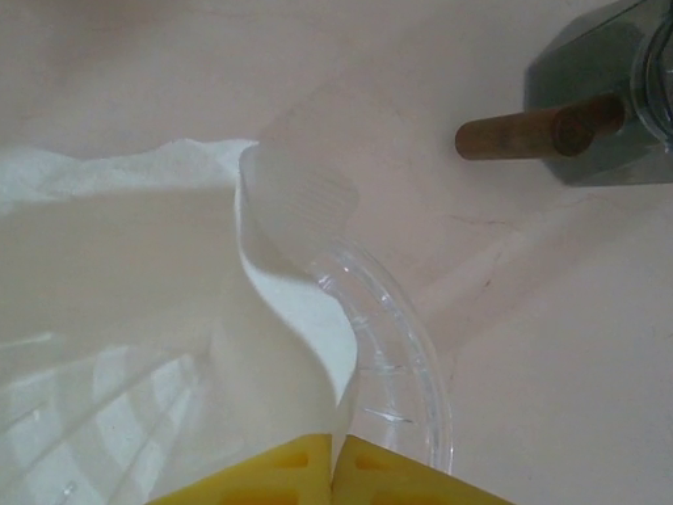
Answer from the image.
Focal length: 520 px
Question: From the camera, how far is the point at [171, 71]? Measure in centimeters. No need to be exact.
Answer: 26 cm

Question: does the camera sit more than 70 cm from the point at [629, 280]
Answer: no

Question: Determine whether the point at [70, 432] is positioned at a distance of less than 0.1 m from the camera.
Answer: no

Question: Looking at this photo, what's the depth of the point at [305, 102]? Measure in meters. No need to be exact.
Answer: 0.27 m

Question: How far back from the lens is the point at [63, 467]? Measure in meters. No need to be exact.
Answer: 0.24 m

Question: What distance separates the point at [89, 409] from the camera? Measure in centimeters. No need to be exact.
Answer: 24 cm

